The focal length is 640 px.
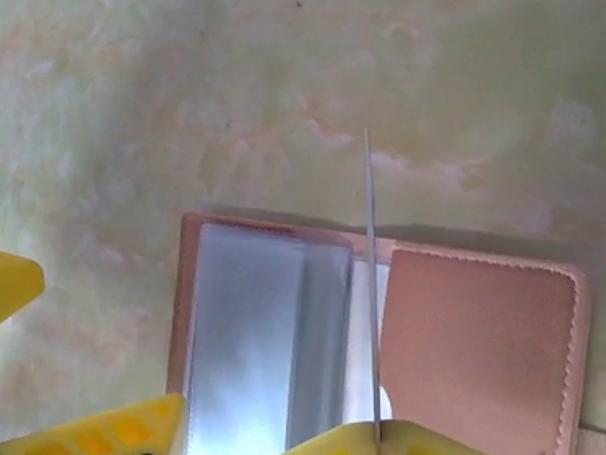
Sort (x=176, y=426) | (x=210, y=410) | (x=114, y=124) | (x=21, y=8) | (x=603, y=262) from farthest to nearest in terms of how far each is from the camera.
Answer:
(x=21, y=8) > (x=114, y=124) > (x=210, y=410) > (x=176, y=426) > (x=603, y=262)

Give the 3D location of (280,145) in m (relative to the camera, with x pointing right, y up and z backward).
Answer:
(-0.008, 0.030, -0.231)

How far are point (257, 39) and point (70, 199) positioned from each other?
5.52 inches

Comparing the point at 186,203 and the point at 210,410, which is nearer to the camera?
the point at 210,410

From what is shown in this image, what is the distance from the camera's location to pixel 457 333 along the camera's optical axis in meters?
0.180

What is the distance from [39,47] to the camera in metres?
0.354

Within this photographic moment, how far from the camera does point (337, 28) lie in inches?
8.47

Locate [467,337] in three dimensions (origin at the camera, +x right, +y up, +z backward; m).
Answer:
(0.047, -0.031, -0.178)

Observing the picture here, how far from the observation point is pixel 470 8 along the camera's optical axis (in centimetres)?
18.1

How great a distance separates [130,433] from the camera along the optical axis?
0.181 m

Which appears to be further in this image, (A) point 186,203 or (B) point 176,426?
(A) point 186,203

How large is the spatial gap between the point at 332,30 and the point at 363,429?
0.528 ft

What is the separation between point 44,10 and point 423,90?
250 mm

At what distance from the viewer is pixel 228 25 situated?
25.3 centimetres

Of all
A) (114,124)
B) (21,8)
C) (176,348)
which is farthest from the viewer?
(21,8)

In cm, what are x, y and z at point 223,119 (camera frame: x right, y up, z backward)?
(-3.1, 4.3, -25.2)

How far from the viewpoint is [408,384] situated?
190 millimetres

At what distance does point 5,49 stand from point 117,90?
12.3 cm

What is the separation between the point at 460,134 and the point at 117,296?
18.0 cm

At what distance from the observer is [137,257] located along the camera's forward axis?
0.935 feet

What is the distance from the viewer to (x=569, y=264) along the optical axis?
0.159 meters

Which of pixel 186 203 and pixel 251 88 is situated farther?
pixel 186 203

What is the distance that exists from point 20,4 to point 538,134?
0.320 m
